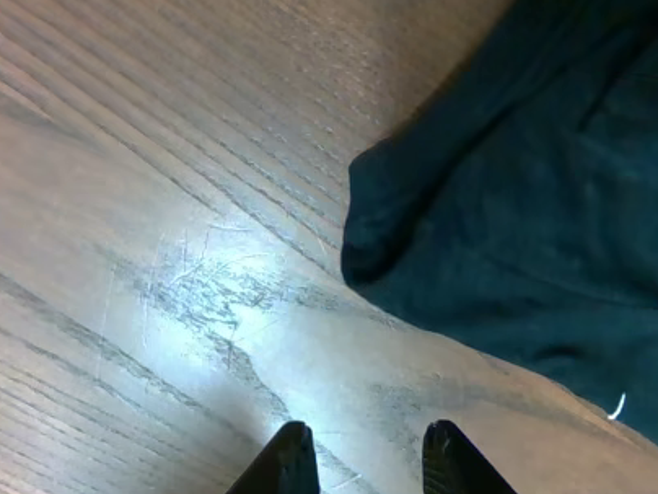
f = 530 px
The fabric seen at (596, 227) lies to the gripper's right.
Depth-wise, along the approach, the fabric lies in front of the fingers by 11.9 cm.
